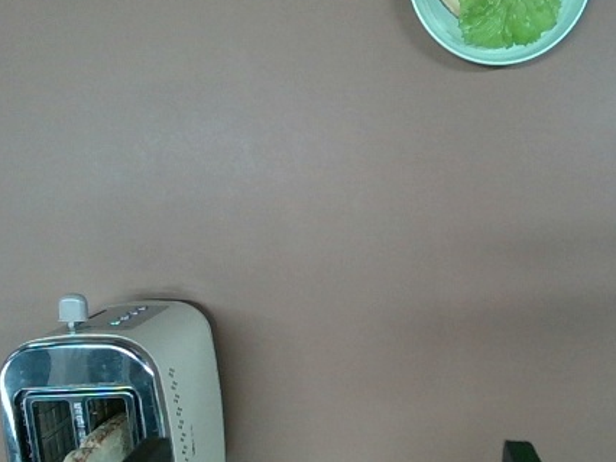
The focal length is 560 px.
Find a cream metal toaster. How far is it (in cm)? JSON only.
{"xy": [133, 365], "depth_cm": 50.2}
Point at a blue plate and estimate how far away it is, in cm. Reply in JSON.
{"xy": [435, 18], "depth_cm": 60.3}
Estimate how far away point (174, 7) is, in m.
0.62
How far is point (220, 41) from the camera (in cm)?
62.7
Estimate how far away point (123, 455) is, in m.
0.52
